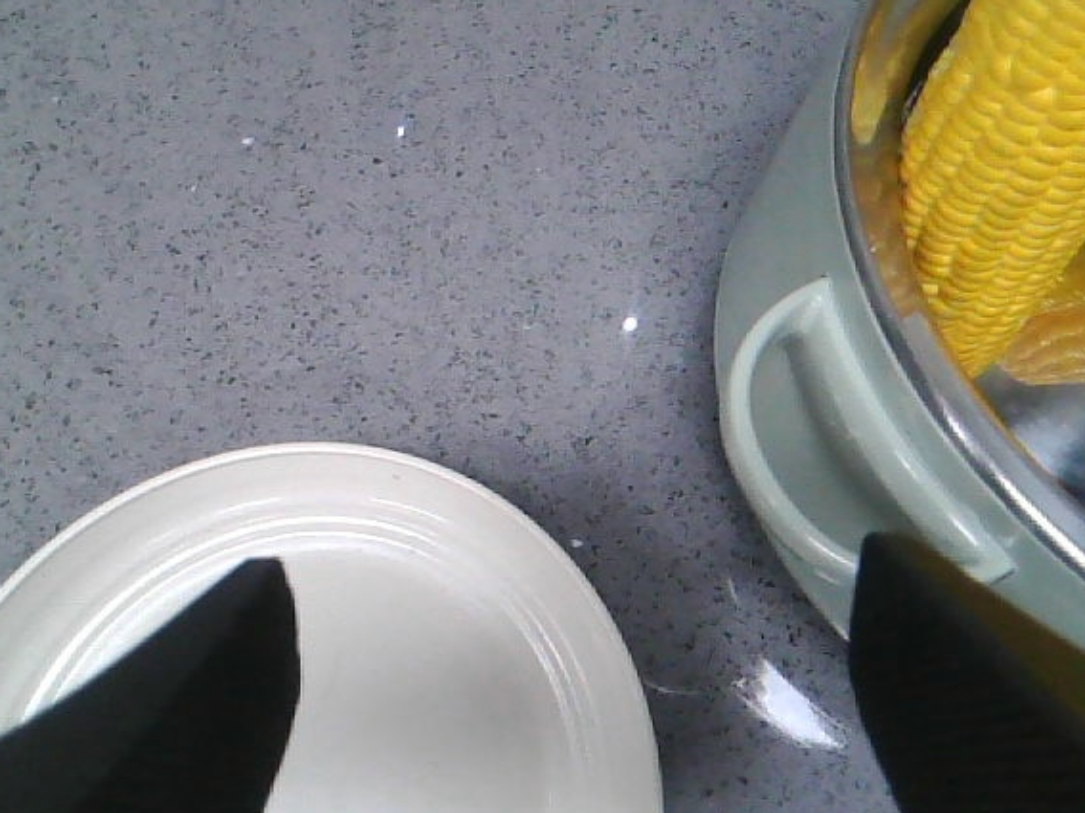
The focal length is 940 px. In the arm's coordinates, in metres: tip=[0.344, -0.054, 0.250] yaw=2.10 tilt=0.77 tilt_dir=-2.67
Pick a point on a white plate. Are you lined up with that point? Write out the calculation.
White plate: at (473, 725)
Going straight down, the gripper lands at: (524, 692)
Gap right in the picture ≈ -0.014 m
Gap up in the picture ≈ -0.009 m
Picture right, in the arm's axes = (cos(yaw), sin(yaw)) = (cos(2.10), sin(2.10)) = (-0.505, 0.863)
Picture up, in the arm's axes = (-sin(yaw), cos(yaw)) = (-0.863, -0.505)
Move = gap right · picture right + gap up · picture up = -0.014 · (-0.505, 0.863) + (-0.009) · (-0.863, -0.505) = (0.015, -0.008) m
Target = tip + move = (0.344, -0.054) + (0.015, -0.008) = (0.359, -0.062) m
Distance to move = √(0.015² + (-0.008)²) = 0.017 m
Lined up (within 0.02 m)? 0.017 < 0.02, so yes
